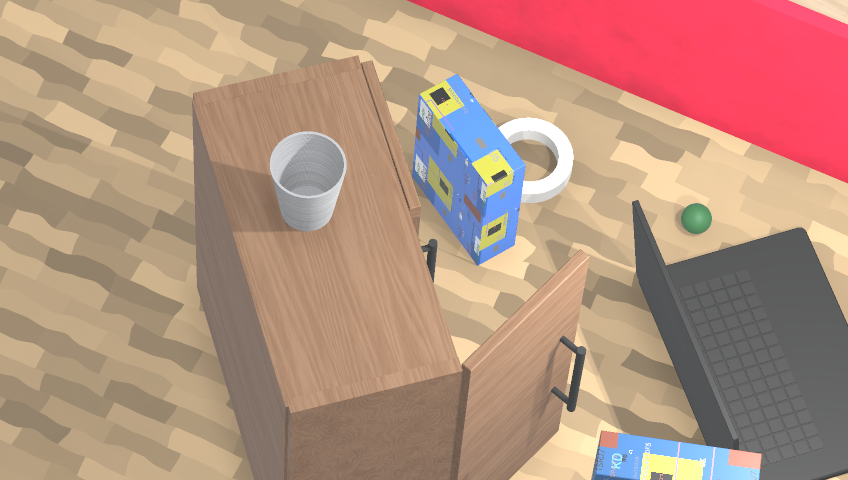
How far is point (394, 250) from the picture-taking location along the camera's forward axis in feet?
13.176

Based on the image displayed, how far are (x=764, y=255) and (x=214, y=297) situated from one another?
72.3cm

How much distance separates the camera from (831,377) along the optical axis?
447.1 centimetres

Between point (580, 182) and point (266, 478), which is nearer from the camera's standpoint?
point (266, 478)

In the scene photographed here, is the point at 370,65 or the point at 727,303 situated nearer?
the point at 370,65

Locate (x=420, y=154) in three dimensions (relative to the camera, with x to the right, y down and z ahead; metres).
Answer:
(-0.004, -0.109, 4.521)

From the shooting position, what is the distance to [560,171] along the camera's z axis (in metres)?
4.581

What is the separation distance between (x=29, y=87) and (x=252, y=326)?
738 mm

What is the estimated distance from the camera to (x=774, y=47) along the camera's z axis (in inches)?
174.50

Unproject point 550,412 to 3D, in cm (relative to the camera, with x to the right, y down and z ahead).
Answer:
(15.4, 21.0, 434.0)

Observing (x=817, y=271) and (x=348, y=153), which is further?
(x=817, y=271)

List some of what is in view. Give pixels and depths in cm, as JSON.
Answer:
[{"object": "laptop", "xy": [756, 348], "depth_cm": 448.4}]

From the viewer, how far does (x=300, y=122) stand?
4.090 metres

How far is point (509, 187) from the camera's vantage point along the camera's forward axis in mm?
4397

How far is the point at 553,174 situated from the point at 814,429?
18.71 inches

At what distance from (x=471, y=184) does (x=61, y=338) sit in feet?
1.809

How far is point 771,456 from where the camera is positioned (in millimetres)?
4414

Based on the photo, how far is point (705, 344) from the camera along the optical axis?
4484 millimetres
